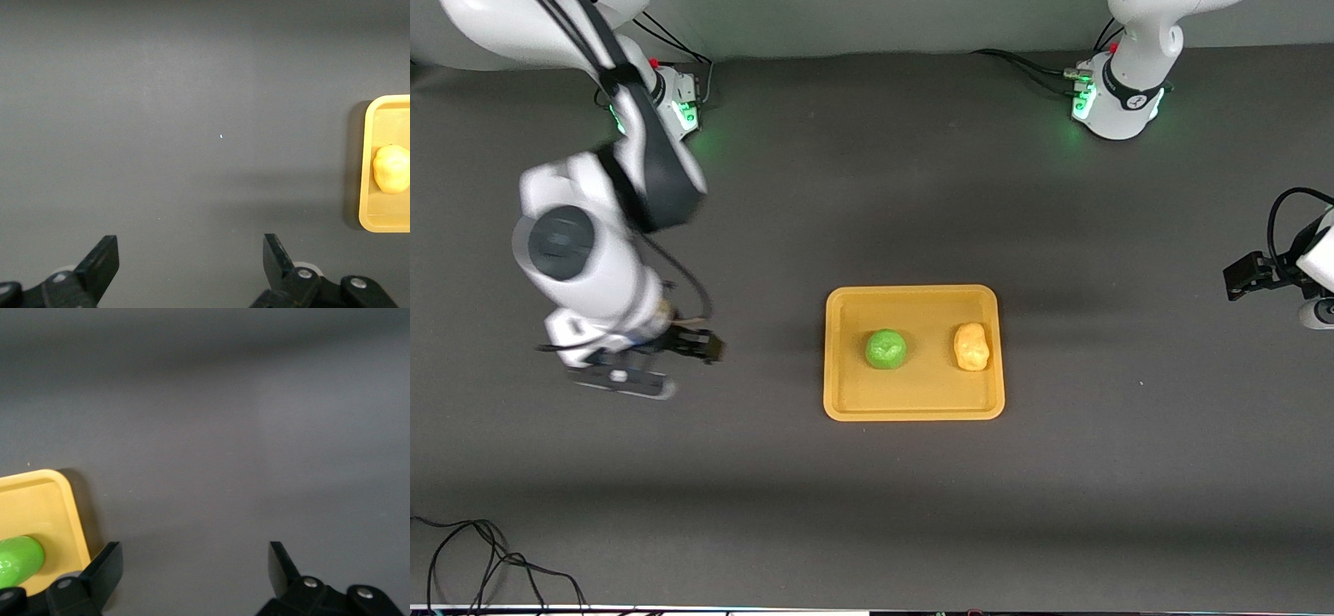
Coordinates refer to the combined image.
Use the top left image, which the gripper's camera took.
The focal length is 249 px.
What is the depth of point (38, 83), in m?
0.501
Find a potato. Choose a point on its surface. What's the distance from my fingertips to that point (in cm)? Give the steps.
Where the fingertips would meet: at (191, 250), depth ≈ 16.4 cm
Potato: at (392, 168), depth ≈ 44.2 cm
Forward = object depth - fingertip depth = 44.2 - 16.4 = 27.8 cm
Right of the fingertips ≈ 34.3 cm
Down from the fingertips ≈ -4.0 cm
Straight-line distance = sqrt(forward^2 + right^2 + down^2) = sqrt(27.8^2 + 34.3^2 + (-4.0)^2) = 44.3 cm
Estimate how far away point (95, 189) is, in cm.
52.9
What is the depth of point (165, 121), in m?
0.499
